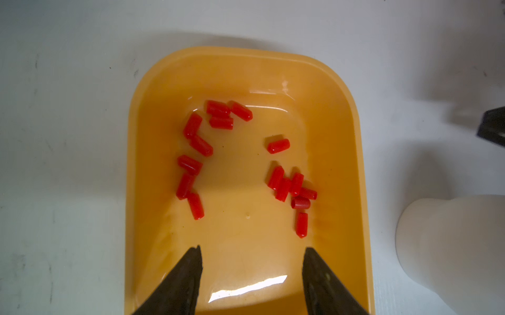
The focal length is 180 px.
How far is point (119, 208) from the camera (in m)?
0.162
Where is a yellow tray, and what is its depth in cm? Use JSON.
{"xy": [297, 96], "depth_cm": 17.7}
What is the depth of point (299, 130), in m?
0.198
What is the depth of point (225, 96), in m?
0.177
